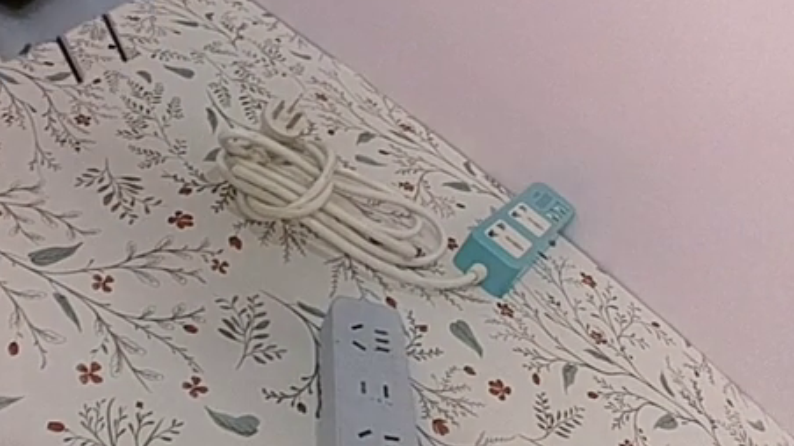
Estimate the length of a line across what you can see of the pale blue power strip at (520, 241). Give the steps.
Physical size ≈ 5.0 cm
Endpoints: (492, 214), (536, 257)
Size in the image = √((536 - 492)² + (257 - 214)²) = 62 px
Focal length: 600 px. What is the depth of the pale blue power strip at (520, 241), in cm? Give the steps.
Distance from the camera = focal length · physical size / size in the image = 600 · 5.0 / 62 = 48.4 cm
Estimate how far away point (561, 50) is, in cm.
51.9
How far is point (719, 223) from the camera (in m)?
0.457
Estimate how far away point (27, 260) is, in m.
0.311
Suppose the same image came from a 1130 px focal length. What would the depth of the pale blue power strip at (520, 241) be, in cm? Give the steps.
Distance from the camera = focal length · physical size / size in the image = 1130 · 5.0 / 62 = 91.1 cm
